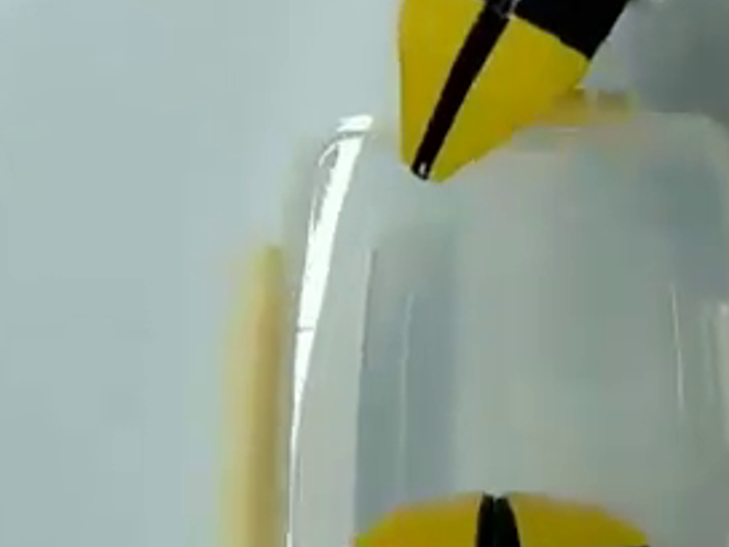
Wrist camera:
* **distance from camera to the spot at (x=180, y=170):** 0.271 m.
* **distance from camera to the spot at (x=631, y=419):** 0.187 m.
* **distance from camera to the spot at (x=186, y=100):** 0.284 m.
* **distance from camera to the spot at (x=336, y=202):** 0.243 m.
* **distance from camera to the spot at (x=330, y=489):** 0.210 m.
* **distance from camera to the spot at (x=724, y=22):** 0.219 m.
* **the spot at (x=111, y=486) distance to camera:** 0.235 m.
